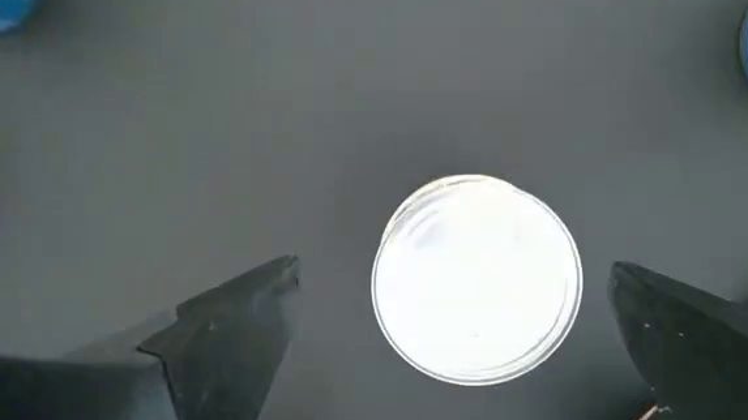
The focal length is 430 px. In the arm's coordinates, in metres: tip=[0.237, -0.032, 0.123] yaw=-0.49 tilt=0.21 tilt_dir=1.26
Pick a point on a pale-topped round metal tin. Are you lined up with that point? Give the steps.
Pale-topped round metal tin: at (477, 278)
Spot straight below the gripper: (448, 227)
Error right in the picture ~ 0.011 m
Error up in the picture ~ -0.021 m
Picture right, in the arm's axes = (cos(yaw), sin(yaw)) = (cos(-0.49), sin(-0.49)) = (0.882, -0.471)
Picture up, in the arm's axes = (-sin(yaw), cos(yaw)) = (0.471, 0.882)
Move = error right * picture right + error up * picture up = 0.011 * (0.882, -0.471) + (-0.021) * (0.471, 0.882) = (0.000, -0.024) m
Target = tip + move = (0.237, -0.032) + (0.000, -0.024) = (0.237, -0.056) m
Distance to move = sqrt(0.000**2 + (-0.024)**2) = 0.024 m
Lined up (within 0.02 m)? 0.024 >= 0.02, so no
